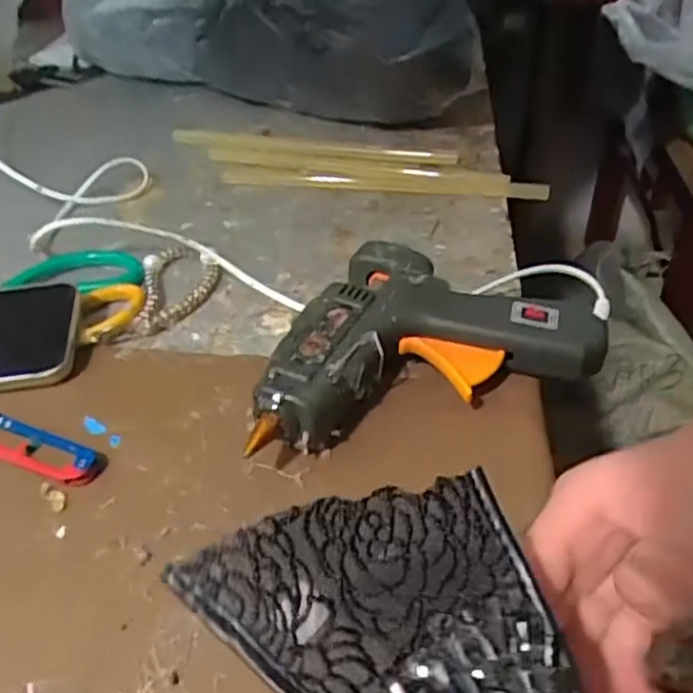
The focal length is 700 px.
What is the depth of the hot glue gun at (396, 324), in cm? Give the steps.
Edges: (252, 399), (608, 299)
True size ≈ 20.2 cm
Apparent size = sqrt((608 - 252)^2 + (399 - 299)^2) = 370 px
Depth = focal length * true size / apparent size = 700 * 20.2 / 370 = 38.2 cm
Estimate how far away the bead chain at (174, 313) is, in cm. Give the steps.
Edges: (144, 278), (221, 278)
True size ≈ 5.3 cm
Apparent size = 221 - 144 = 77 px
Depth = focal length * true size / apparent size = 700 * 5.3 / 77 = 48.2 cm
